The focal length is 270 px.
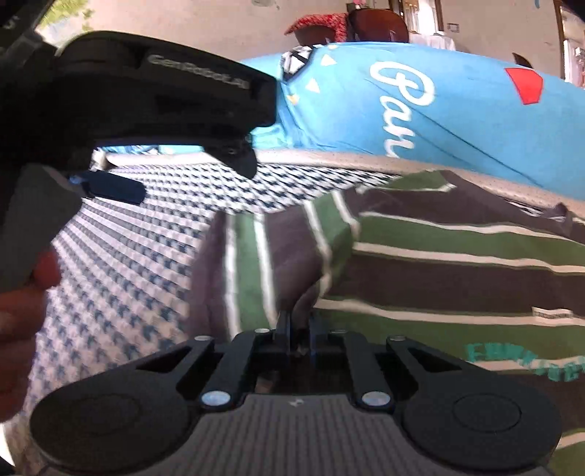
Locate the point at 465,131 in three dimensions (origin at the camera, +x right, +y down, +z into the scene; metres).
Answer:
(0.220, -0.158, 0.273)

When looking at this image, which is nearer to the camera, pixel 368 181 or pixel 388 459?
pixel 388 459

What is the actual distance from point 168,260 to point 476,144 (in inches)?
15.00

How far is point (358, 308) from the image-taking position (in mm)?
149

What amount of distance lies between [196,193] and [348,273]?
0.234 metres

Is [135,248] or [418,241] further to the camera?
[135,248]

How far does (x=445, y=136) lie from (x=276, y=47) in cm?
165.4

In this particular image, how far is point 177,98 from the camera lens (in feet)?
0.292

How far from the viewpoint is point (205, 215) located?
0.909 feet

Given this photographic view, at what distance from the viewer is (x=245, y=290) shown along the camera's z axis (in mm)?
170

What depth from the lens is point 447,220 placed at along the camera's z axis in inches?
7.38

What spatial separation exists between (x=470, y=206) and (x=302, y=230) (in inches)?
5.66

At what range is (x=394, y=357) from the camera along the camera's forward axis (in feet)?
0.254

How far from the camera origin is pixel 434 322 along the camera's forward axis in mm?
134

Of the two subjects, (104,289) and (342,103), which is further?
(342,103)

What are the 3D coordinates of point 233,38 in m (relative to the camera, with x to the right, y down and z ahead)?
(-0.359, -1.262, 1.192)

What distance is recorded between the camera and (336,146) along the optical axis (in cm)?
36.9
